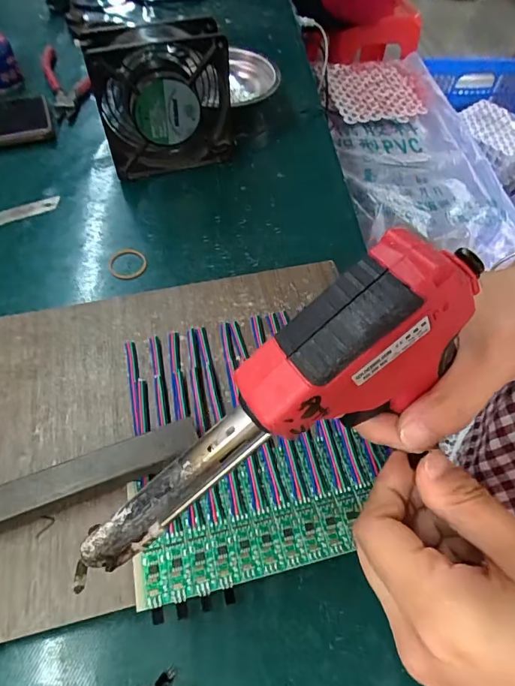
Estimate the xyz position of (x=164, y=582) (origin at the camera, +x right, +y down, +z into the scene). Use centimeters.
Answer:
(-4.7, 12.2, 22.3)

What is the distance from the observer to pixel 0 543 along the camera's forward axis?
0.767 feet

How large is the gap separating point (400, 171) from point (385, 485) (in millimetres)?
894

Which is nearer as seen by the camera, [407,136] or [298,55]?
[298,55]

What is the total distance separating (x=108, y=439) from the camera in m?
0.266

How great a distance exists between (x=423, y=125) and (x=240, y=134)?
77.9 cm

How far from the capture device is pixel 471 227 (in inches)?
34.61

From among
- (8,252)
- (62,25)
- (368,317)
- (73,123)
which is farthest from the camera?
(62,25)

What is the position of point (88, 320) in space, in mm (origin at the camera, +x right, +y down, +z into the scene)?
(-120, -16, 312)

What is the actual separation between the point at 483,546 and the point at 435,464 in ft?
0.106

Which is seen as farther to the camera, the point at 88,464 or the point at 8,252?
the point at 8,252

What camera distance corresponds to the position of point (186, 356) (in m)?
0.297

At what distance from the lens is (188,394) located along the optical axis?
28.3cm

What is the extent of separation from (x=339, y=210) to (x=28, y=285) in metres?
0.292

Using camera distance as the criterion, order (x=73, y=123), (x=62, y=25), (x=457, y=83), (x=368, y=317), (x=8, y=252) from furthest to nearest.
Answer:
(x=457, y=83) > (x=62, y=25) > (x=73, y=123) > (x=8, y=252) > (x=368, y=317)

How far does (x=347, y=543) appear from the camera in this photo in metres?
0.234

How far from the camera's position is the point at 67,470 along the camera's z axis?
0.237 metres

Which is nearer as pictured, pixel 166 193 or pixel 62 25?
pixel 166 193

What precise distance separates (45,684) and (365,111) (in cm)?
116.9

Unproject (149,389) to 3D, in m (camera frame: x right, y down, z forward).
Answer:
(-0.070, 0.030, 0.283)

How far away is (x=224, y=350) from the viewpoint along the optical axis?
300mm

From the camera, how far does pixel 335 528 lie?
0.239 meters

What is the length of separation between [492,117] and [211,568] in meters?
1.519
